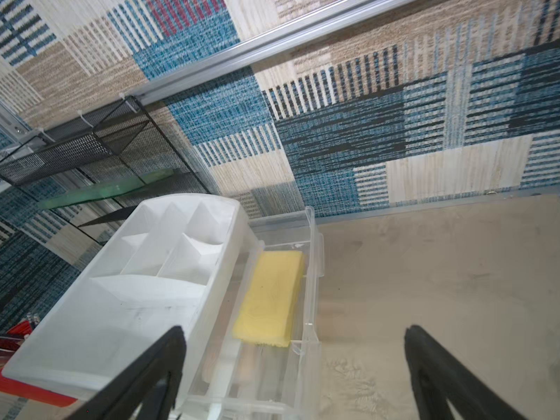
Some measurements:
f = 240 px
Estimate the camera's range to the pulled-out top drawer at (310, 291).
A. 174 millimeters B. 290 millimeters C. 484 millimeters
B
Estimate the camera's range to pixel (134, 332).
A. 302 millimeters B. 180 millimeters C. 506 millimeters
A
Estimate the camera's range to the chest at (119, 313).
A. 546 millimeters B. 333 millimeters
B
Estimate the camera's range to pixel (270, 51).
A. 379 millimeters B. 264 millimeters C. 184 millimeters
A
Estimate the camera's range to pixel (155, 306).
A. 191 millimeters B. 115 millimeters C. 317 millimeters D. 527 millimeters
C
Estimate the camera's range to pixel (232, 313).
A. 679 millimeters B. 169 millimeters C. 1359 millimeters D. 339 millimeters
D
